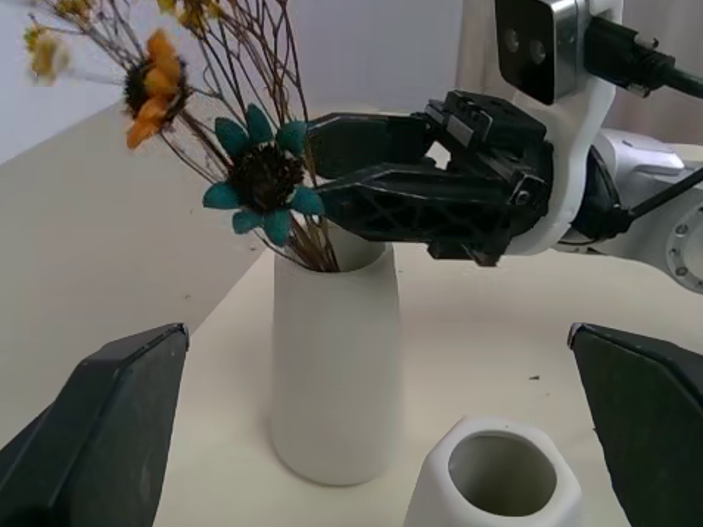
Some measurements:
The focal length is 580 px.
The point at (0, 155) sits 0.673 meters from the camera.
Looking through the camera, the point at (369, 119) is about 0.263 meters away.
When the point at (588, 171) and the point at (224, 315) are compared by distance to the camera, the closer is the point at (588, 171).
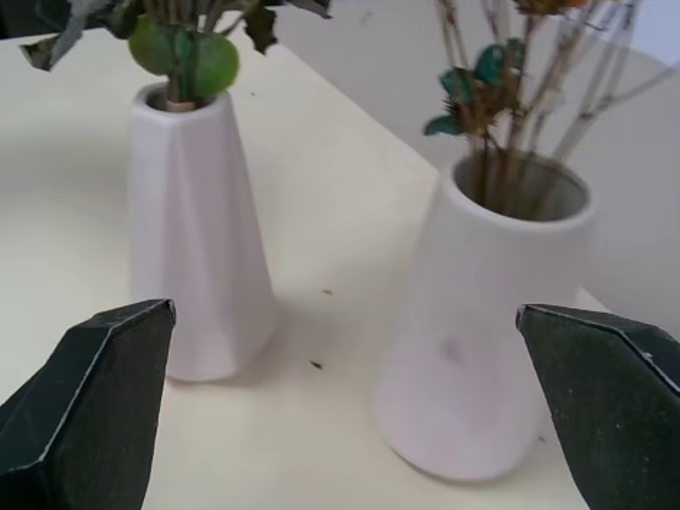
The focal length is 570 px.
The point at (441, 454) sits 0.245 meters from the camera.
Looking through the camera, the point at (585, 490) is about 0.087 meters away.
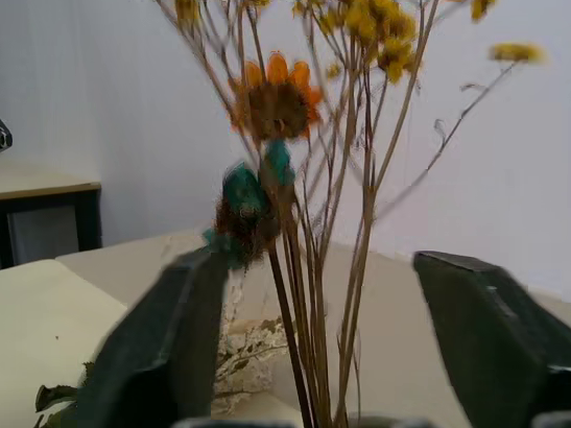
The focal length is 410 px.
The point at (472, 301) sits 0.077 meters from the camera.
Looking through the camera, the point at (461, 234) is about 0.602 meters away.
